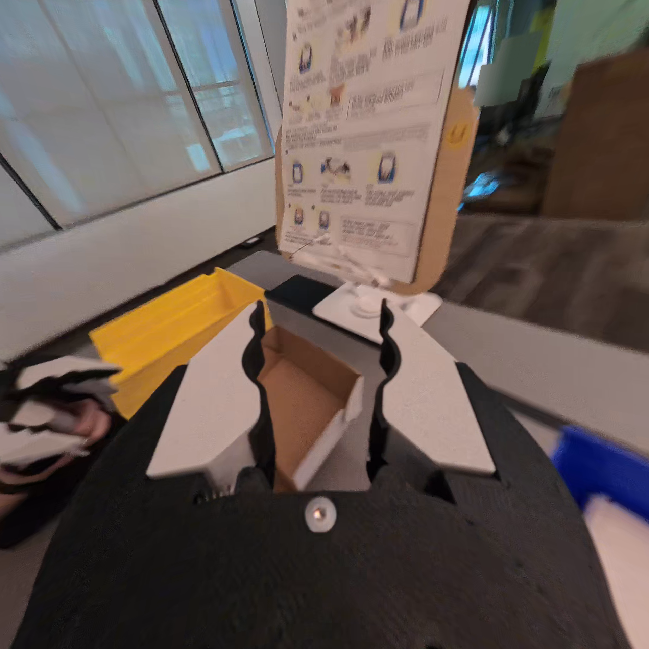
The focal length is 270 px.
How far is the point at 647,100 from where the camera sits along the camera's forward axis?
5.040 ft

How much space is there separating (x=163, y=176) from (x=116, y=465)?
127.91 inches

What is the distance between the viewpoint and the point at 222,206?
294.1cm

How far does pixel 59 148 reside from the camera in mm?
2063

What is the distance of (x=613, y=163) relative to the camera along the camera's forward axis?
1.75 m

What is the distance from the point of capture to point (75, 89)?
2032 mm

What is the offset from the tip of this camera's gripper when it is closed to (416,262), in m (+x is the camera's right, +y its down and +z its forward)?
(0.119, -0.065, 0.192)

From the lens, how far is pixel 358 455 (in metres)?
0.34

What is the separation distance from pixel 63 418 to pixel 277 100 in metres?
3.77

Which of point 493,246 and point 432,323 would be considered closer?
point 432,323

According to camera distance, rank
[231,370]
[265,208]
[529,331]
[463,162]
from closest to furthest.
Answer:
[231,370] < [463,162] < [529,331] < [265,208]

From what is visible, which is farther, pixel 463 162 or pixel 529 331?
pixel 529 331

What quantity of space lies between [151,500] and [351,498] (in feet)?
0.13

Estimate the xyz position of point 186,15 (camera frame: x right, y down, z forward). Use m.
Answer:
(-1.185, -2.653, 2.337)

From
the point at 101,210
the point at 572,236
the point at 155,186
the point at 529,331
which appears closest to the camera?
the point at 529,331

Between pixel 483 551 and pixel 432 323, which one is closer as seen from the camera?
pixel 483 551

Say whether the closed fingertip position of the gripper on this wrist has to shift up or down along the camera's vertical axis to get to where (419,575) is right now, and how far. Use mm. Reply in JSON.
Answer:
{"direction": "down", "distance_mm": 53}

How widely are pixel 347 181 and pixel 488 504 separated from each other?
0.41 m

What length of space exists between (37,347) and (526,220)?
4.11 metres

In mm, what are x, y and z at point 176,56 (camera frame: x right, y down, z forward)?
(-1292, -2340, 2378)

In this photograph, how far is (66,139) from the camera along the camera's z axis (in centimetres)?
207.5

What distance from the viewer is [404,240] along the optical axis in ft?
1.13

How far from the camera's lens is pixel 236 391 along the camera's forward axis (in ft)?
0.27

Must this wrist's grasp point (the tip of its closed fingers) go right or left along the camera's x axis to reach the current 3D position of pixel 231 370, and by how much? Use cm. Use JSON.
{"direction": "left", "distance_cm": 2.8}

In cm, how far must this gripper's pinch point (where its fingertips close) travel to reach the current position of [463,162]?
25.1

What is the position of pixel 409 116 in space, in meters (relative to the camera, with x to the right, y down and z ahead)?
(0.096, -0.234, 0.307)

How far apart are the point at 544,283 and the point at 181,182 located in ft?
10.30
